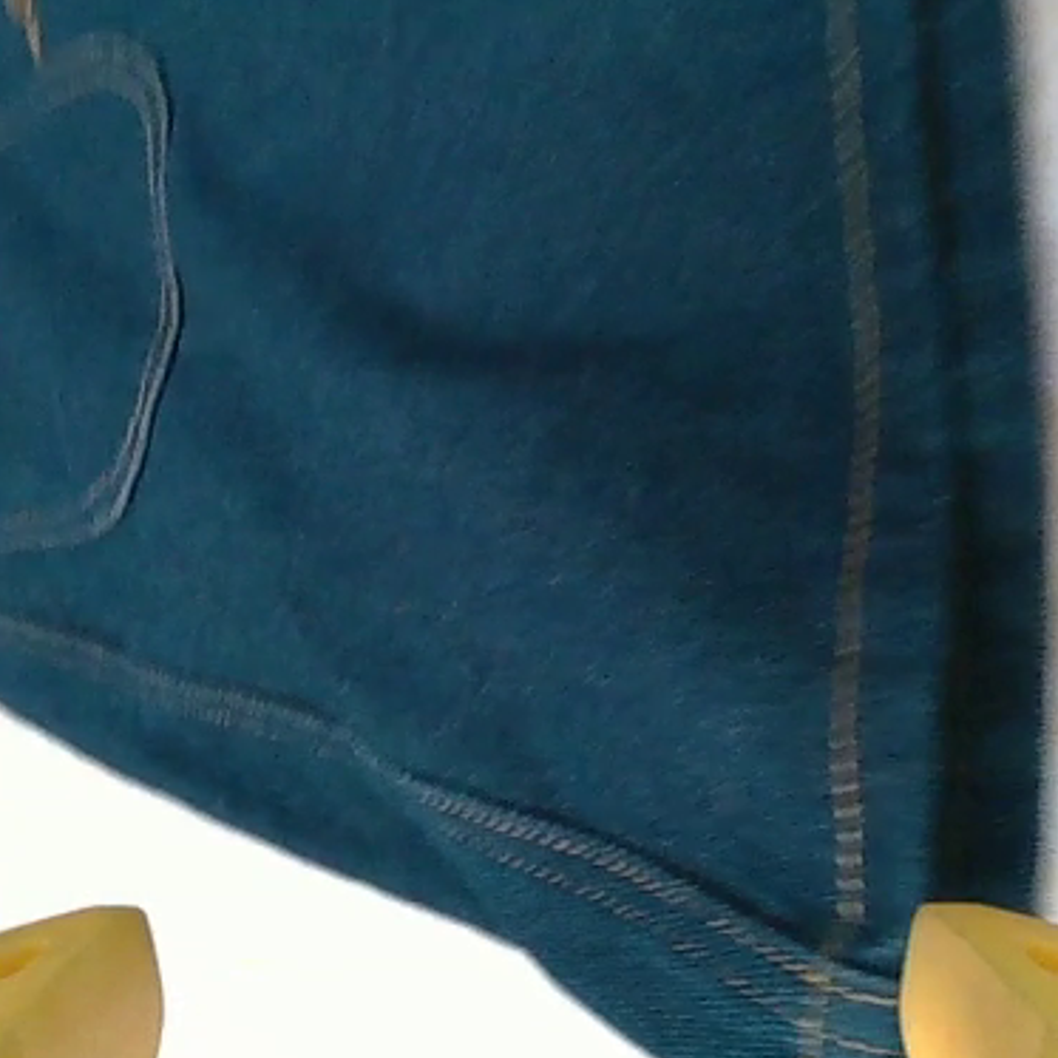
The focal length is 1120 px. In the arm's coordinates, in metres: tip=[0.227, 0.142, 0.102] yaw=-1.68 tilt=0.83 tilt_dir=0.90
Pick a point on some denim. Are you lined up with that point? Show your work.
Denim: at (426, 299)
Going straight down, the gripper lands at: (904, 786)
Error right in the image ≈ -0.100 m
Error up in the image ≈ 0.077 m
Image right, in the arm's axes = (cos(yaw), sin(yaw)) = (cos(-1.68), sin(-1.68)) = (-0.109, -0.994)
Image up, in the arm's axes = (-sin(yaw), cos(yaw)) = (0.994, -0.109)
Move = error right × image right + error up × image up = -0.100 × (-0.109, -0.994) + 0.077 × (0.994, -0.109) = (0.087, 0.091) m
New position = tip + move = (0.227, 0.142) + (0.087, 0.091) = (0.314, 0.233) m
Distance to move = √(0.087² + 0.091²) = 0.126 m
Lined up (within 0.02 m)? 0.126 ≥ 0.02, so no
